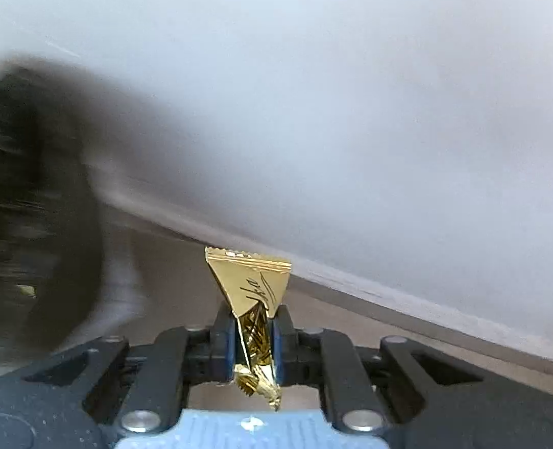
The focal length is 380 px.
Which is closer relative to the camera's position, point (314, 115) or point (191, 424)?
point (191, 424)

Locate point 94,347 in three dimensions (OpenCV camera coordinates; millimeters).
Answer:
(-44, 30, 82)

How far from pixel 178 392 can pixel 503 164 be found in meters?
0.219

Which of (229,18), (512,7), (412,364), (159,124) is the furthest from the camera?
(159,124)

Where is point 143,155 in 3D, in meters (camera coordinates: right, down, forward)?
(-0.147, -0.077, 0.399)

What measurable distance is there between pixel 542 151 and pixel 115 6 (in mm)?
271

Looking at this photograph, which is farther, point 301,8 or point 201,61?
point 201,61

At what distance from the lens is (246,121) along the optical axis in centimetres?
26.9

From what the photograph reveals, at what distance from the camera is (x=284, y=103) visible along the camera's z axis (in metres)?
0.232

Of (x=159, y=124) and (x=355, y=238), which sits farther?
(x=355, y=238)

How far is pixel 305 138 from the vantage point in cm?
25.9

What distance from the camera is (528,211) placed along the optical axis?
0.230m

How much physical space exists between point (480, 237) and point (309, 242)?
0.205 m

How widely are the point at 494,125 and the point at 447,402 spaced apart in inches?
6.72

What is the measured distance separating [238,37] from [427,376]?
0.189m

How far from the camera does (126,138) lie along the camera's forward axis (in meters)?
0.374

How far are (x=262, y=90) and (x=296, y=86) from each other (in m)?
0.025

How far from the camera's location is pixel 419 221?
30.5 cm

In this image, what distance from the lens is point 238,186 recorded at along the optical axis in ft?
1.236

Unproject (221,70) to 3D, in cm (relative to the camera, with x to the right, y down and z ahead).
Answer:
(-3.4, -9.7, 22.4)

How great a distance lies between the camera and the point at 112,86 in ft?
0.947

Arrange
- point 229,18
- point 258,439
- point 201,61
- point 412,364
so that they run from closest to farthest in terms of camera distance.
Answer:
point 258,439
point 412,364
point 229,18
point 201,61

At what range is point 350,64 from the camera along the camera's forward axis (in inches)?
7.16
